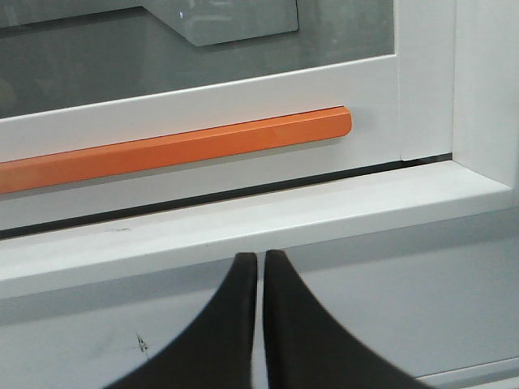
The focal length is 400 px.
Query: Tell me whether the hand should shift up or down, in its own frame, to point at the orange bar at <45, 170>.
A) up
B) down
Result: B) down
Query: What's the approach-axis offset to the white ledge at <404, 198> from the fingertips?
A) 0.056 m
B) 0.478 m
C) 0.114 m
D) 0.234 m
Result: D) 0.234 m
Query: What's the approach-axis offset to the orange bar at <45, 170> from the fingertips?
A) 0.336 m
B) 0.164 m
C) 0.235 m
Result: C) 0.235 m
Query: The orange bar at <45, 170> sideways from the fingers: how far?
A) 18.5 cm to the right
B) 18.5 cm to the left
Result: B) 18.5 cm to the left
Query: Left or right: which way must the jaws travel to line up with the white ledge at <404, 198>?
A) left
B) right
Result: B) right
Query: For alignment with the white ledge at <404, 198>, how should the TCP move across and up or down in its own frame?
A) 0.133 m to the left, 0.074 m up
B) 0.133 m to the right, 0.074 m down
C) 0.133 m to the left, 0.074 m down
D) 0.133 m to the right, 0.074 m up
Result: B) 0.133 m to the right, 0.074 m down
